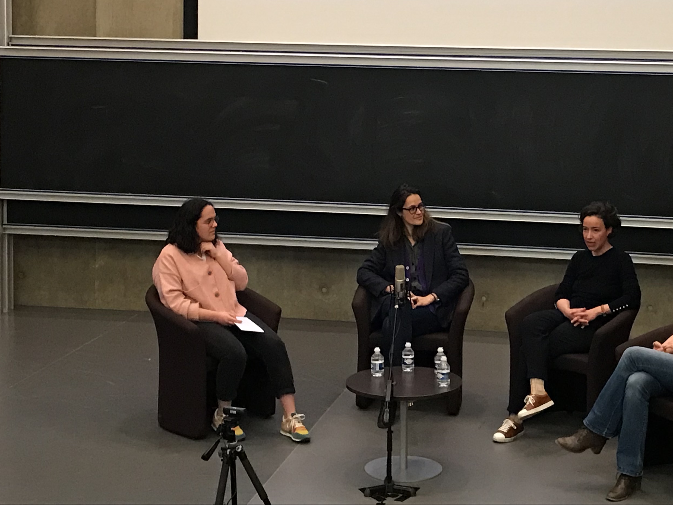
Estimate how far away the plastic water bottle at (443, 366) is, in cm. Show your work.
Endpoints: (442, 347), (442, 386)
True span ≈ 15.9 cm
Span in the image = 386 - 347 = 39 px
Focal length ≈ 1130 px
Depth = focal length * true span / span in the image = 1130 * 15.9 / 39 = 460.7 cm
